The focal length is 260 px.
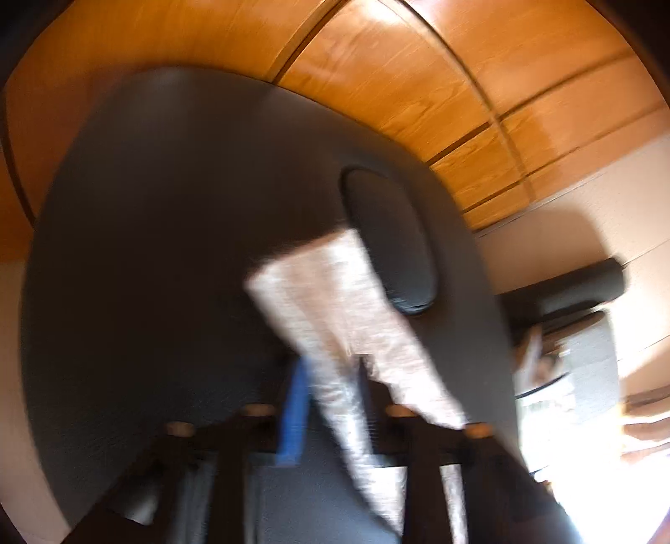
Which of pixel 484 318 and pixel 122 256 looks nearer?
pixel 122 256

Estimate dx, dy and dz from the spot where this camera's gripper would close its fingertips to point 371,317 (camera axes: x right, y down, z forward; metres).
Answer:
(0.027, -0.018, 0.036)

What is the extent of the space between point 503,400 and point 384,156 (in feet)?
1.202

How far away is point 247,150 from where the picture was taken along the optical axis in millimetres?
152

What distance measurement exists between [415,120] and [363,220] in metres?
0.264

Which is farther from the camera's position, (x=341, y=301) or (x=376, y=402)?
(x=341, y=301)

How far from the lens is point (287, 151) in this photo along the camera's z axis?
0.177 metres

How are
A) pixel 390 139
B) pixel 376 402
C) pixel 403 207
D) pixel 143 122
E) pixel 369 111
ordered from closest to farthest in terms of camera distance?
pixel 376 402 < pixel 143 122 < pixel 403 207 < pixel 369 111 < pixel 390 139

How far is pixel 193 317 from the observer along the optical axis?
0.102 meters

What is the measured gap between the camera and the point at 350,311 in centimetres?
15.7

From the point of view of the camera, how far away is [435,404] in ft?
0.592

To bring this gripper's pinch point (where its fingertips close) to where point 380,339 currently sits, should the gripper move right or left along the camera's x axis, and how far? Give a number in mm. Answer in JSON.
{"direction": "right", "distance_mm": 34}

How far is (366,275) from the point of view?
0.177m

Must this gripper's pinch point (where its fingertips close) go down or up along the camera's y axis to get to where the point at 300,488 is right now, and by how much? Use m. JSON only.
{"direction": "down", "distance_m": 0.062}

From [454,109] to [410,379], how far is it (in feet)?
1.320

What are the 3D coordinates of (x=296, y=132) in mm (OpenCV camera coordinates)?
(-30, -141, 194)

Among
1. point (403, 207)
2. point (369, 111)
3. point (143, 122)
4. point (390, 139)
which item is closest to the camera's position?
point (143, 122)

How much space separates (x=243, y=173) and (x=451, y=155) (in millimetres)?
463

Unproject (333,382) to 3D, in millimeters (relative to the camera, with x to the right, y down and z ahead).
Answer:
(2, 48, 130)

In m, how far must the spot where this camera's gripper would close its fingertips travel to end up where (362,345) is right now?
0.030

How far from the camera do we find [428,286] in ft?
0.745

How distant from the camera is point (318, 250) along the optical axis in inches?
6.26

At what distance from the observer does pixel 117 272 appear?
0.274ft

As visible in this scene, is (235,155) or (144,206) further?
(235,155)

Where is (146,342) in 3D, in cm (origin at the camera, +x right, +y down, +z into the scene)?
(-7.5, 2.1, 8.5)

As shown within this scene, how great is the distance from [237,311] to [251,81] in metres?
0.237

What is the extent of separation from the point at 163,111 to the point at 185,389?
0.178 m
